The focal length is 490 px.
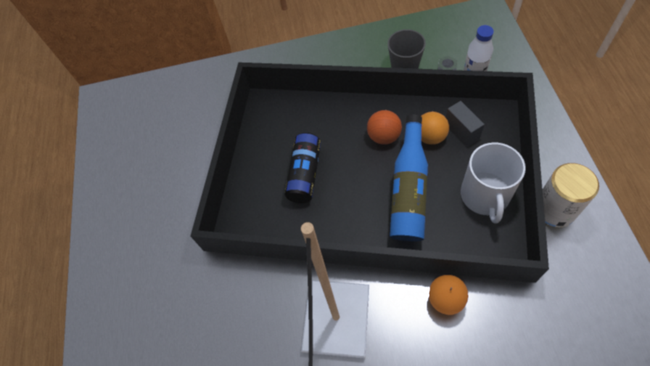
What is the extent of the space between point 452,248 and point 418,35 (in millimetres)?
449

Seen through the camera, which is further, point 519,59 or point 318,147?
point 519,59

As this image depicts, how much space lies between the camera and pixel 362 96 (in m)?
1.06

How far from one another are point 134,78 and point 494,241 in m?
0.88

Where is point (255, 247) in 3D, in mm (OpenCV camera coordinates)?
(-123, 116, 871)

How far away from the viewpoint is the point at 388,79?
1.01m

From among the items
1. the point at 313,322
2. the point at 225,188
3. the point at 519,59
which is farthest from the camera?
the point at 519,59

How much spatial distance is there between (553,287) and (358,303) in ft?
1.09

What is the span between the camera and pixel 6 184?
1.99 metres

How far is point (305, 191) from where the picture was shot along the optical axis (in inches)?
35.79

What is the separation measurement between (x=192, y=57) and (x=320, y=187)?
1.24m

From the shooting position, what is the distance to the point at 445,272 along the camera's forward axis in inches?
33.62

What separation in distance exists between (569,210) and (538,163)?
9.9 centimetres

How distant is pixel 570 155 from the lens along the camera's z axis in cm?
94.9

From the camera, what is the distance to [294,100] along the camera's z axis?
1072mm

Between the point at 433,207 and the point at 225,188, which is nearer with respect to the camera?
the point at 433,207

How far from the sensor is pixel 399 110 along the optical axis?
1034mm

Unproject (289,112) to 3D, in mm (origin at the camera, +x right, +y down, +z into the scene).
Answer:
(-78, -153, 1059)

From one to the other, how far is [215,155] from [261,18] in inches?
60.83

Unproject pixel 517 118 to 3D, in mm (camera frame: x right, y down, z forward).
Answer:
(392, -132, 996)

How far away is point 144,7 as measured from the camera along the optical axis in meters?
1.72

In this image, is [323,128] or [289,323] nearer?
[289,323]

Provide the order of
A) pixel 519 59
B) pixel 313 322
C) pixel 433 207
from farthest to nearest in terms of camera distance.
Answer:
pixel 519 59, pixel 433 207, pixel 313 322
